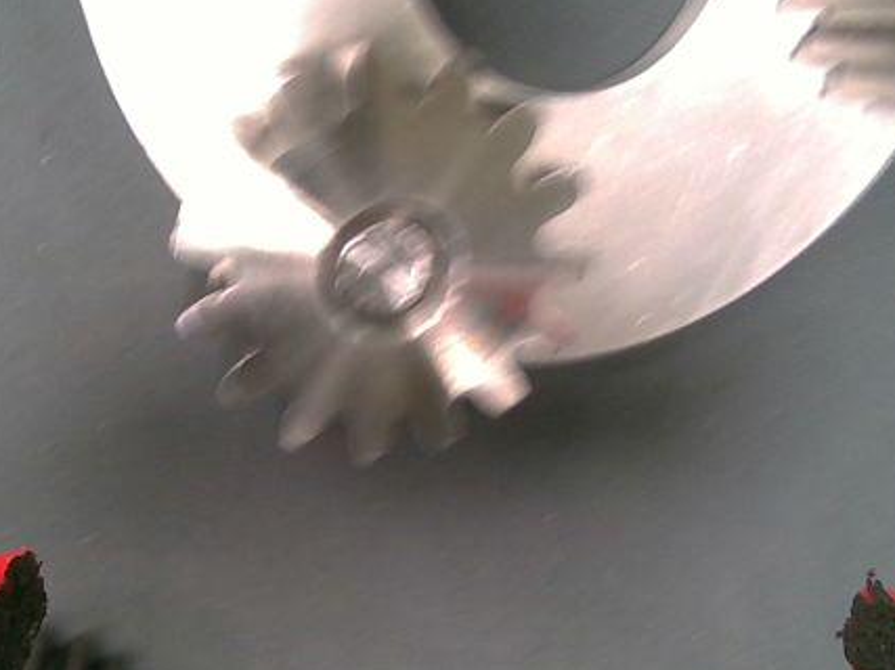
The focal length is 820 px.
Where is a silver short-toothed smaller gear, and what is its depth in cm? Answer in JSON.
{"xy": [401, 321], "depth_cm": 10.5}
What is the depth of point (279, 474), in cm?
15.5
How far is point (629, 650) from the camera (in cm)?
18.6
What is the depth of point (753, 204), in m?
0.14
